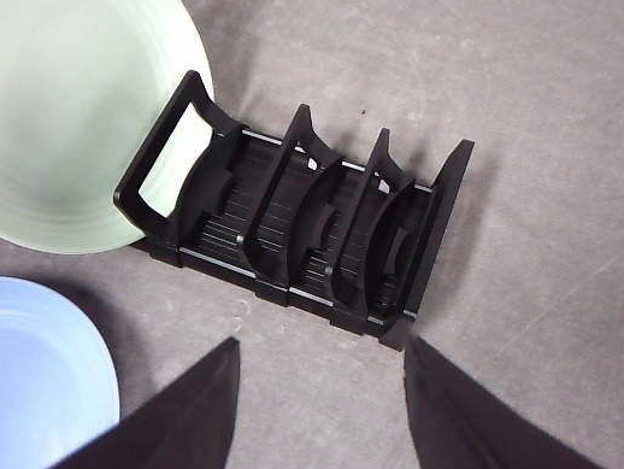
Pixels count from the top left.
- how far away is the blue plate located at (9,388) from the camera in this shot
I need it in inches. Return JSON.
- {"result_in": 13.9}
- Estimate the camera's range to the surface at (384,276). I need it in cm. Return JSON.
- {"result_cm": 36.1}
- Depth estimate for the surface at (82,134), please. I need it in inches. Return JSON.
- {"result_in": 14.0}
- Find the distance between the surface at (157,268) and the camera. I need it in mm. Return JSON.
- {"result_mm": 385}
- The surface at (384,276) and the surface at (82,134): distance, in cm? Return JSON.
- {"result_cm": 21.9}
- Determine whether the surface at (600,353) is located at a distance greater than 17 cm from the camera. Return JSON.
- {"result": true}
